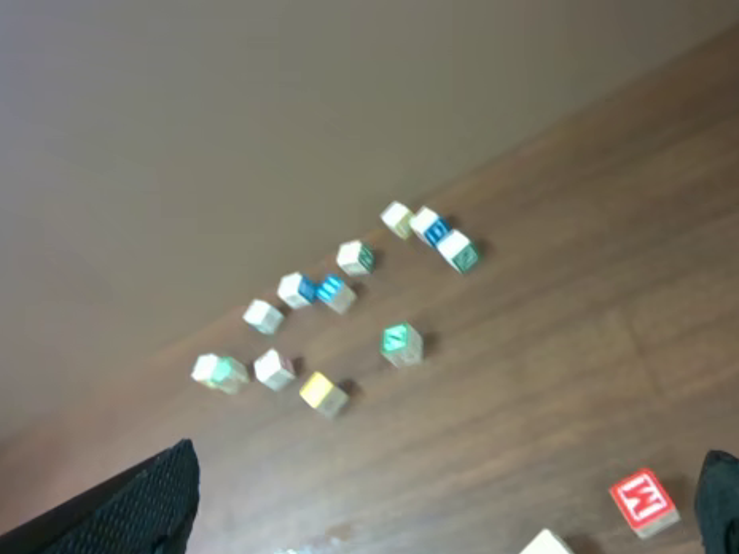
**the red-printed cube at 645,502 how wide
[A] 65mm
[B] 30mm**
[B] 30mm

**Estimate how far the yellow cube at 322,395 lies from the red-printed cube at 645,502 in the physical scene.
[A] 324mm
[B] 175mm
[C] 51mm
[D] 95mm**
[A] 324mm

